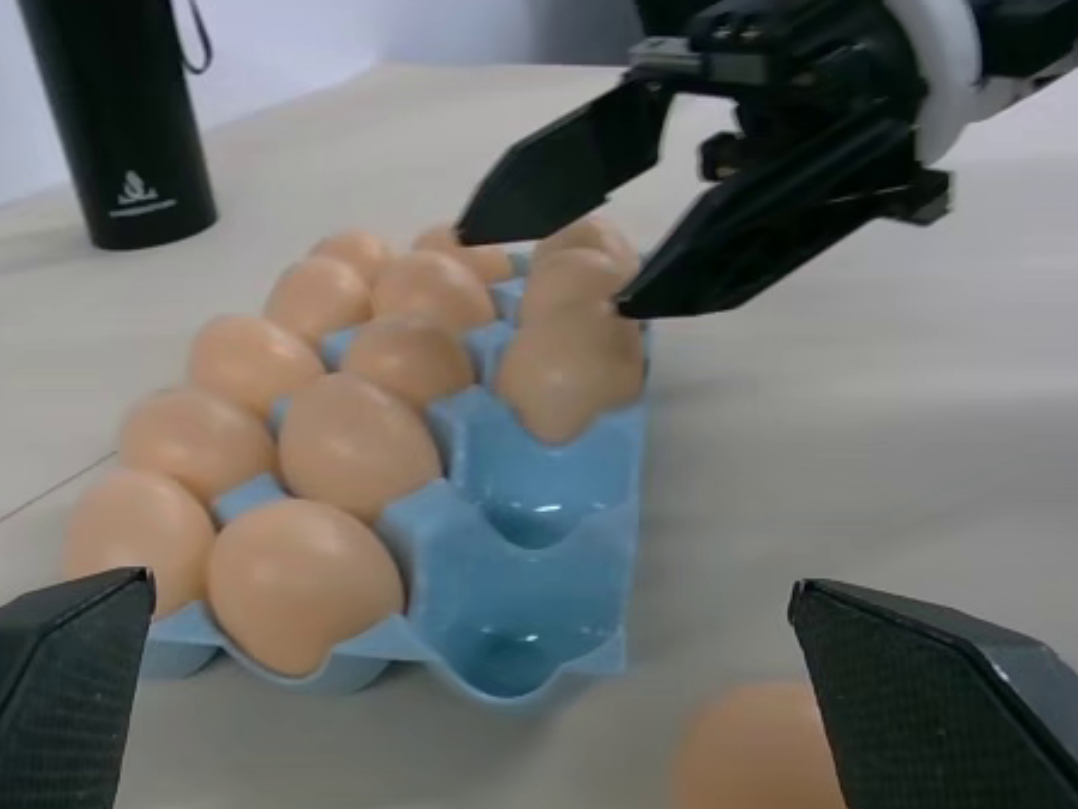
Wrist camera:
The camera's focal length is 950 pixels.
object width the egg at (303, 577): 1.5 in.
